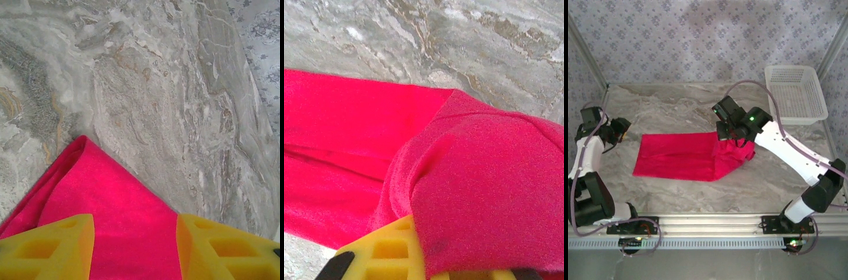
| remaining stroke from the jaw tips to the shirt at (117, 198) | 136 millimetres. |
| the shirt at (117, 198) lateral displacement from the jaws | Left by 19 millimetres. |
